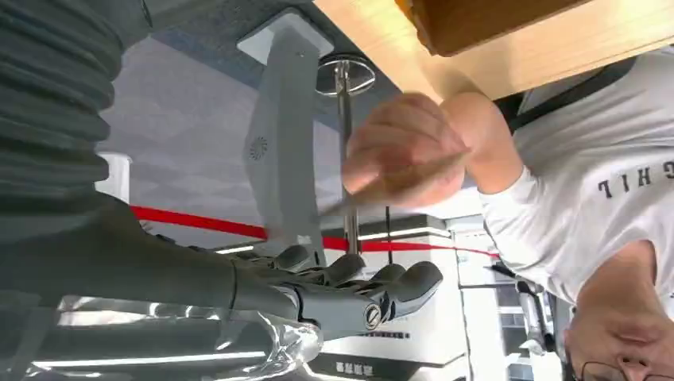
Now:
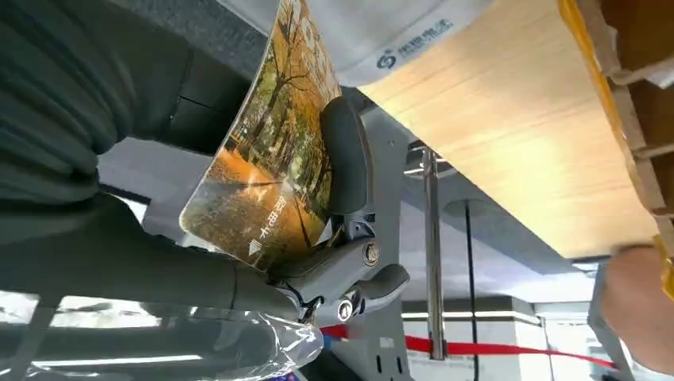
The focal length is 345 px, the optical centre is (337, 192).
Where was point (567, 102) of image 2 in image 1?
out of view
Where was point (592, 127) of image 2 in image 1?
out of view
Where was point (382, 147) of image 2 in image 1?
[292, 60]
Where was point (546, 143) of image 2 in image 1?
out of view
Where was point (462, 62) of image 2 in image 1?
out of view
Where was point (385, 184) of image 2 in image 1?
[297, 97]
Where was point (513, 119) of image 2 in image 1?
out of view
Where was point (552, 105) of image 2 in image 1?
out of view
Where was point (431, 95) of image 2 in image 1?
out of view
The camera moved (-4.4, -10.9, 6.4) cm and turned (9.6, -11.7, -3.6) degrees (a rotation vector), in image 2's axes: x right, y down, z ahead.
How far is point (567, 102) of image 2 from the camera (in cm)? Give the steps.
In image 1: out of view, so can't triangulate
Estimated depth: about 20.6 cm
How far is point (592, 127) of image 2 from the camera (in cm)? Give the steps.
In image 1: out of view, so can't triangulate
Estimated depth: about 22.6 cm
